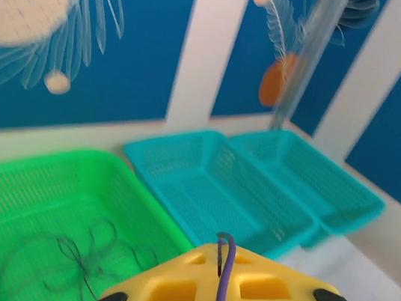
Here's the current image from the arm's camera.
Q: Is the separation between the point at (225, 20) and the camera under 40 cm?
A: No
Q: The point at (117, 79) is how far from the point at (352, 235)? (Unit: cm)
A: Roughly 70.1 cm
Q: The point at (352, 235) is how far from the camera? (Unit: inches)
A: Roughly 30.1 in
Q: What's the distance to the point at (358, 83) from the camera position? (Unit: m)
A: Roughly 0.720 m
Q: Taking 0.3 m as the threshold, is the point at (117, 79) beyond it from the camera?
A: Yes
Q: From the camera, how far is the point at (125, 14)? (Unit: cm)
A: Roughly 48.9 cm
